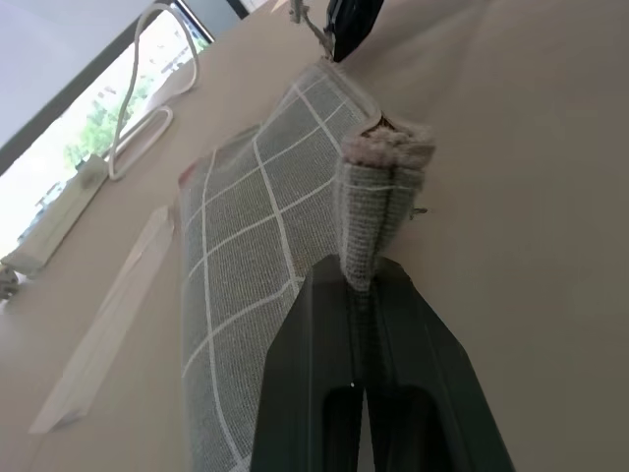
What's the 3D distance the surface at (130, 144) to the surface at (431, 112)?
Estimated: 46.6 centimeters.
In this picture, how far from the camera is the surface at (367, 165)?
Estimated at 6.4 centimeters.
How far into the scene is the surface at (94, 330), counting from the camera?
It's 24.8 centimeters away.
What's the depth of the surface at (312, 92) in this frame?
19.0 centimeters from the camera.
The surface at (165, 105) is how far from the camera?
53.5 centimeters from the camera.
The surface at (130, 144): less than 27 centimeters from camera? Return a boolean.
false
